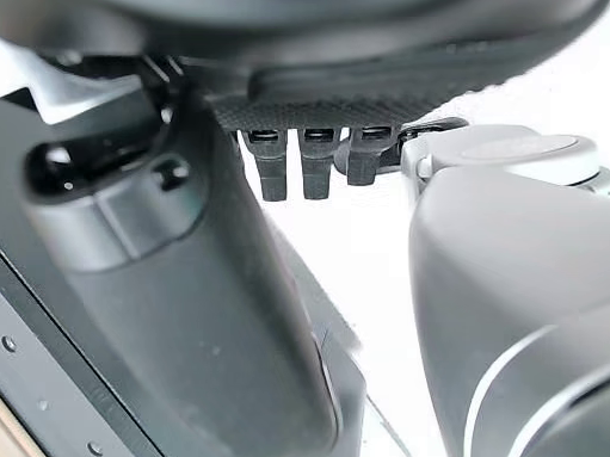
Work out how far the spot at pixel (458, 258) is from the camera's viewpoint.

12.1 centimetres

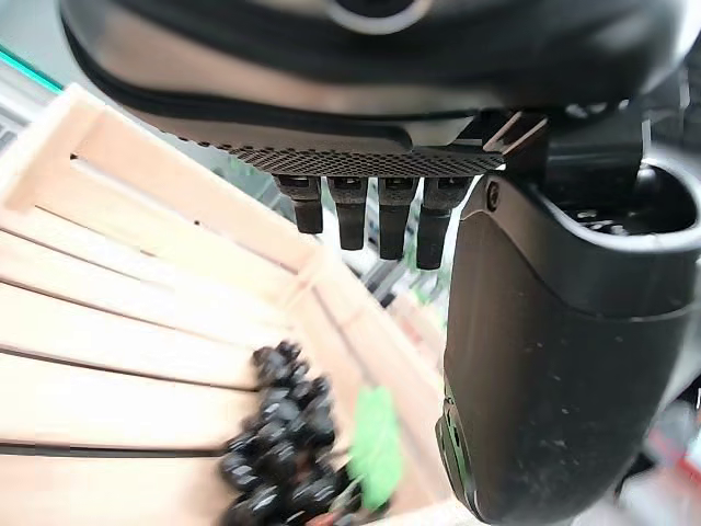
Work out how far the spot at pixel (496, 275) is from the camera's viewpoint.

6.6 centimetres

